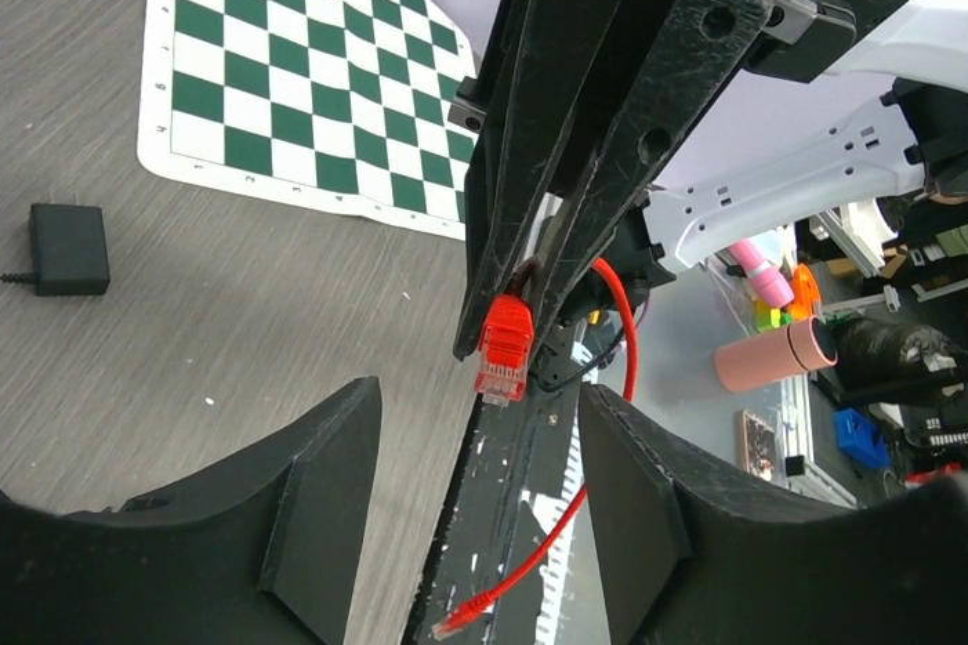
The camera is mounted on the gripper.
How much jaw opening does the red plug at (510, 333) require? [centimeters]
~1.4 cm

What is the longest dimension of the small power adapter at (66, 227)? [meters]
~0.053 m

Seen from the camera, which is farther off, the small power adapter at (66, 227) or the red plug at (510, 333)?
the small power adapter

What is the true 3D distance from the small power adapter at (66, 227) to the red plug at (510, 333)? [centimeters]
~31.3 cm

